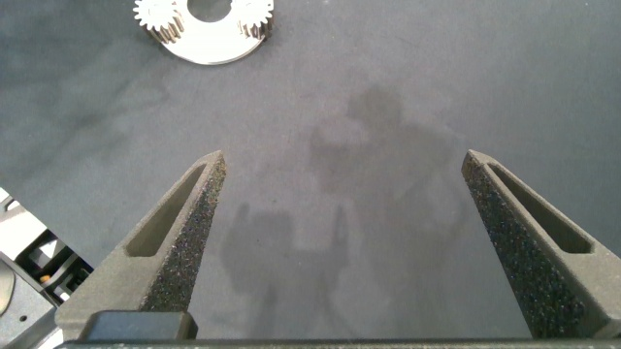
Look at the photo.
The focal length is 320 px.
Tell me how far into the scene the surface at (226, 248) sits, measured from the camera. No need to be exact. 32 cm.
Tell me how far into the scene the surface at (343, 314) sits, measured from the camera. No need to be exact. 33 cm.
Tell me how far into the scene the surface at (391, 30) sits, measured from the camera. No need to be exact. 37 cm.
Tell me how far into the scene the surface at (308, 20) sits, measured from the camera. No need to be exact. 36 cm.
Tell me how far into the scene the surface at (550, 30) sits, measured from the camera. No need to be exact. 40 cm.
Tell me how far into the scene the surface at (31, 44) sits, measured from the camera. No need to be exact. 32 cm.
